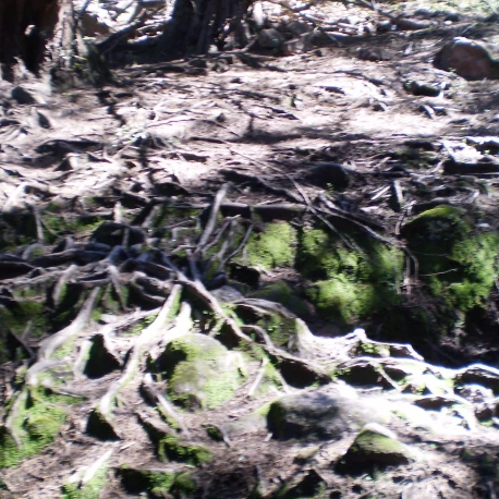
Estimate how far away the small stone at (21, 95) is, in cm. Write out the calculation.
Edge pixels: (13, 88), (31, 104)
Real size: about 25.4 cm
Size in pixels = sqrt((31 - 13)^2 + (104 - 88)^2) = 24 px
Focal length: about 680 px
Depth = focal length * real size / size in pixels = 680 * 25.4 / 24 = 719.7 cm
